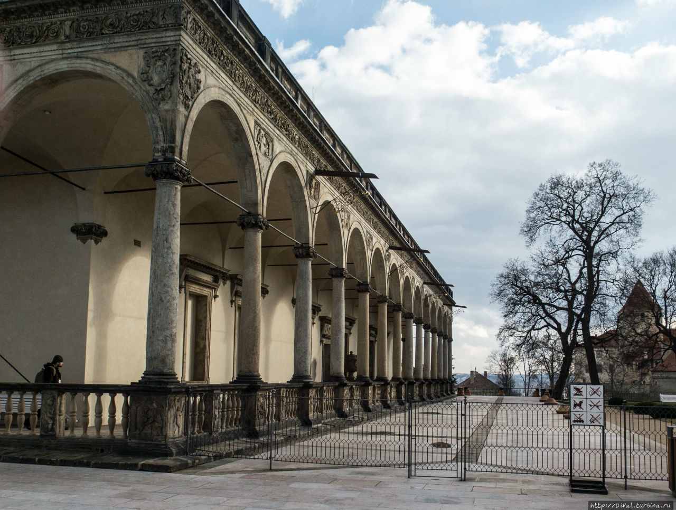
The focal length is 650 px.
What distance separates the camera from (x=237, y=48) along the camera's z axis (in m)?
13.7

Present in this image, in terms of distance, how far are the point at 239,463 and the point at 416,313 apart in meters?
29.3

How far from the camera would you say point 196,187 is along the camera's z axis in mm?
19500

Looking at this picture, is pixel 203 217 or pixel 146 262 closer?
pixel 146 262

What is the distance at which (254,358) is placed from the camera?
14602 millimetres

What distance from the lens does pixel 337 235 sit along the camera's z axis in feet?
72.7

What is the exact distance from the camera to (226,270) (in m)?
22.5

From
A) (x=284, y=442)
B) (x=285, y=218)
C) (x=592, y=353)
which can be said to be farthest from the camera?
(x=592, y=353)

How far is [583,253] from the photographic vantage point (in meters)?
36.5

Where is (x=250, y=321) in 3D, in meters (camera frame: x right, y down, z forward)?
(-1.96, 1.50, 14.71)

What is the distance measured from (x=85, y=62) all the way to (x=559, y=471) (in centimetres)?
1105

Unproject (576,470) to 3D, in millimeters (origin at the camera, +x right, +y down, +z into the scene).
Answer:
(4003, 3605, 10969)

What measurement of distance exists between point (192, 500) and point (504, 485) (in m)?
4.44

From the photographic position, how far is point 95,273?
1569 cm

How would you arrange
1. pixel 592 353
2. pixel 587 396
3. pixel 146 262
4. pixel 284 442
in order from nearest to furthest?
pixel 587 396 → pixel 284 442 → pixel 146 262 → pixel 592 353

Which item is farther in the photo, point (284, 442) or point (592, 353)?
point (592, 353)

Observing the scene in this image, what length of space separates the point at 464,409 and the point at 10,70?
1024cm

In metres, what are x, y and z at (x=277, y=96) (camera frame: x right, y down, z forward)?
(-1.49, -3.86, 16.00)

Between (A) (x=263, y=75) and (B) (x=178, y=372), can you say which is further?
(B) (x=178, y=372)

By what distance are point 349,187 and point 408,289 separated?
13.8 meters

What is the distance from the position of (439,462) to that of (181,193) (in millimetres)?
11578

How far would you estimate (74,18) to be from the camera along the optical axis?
12.1m

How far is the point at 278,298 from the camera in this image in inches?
1134
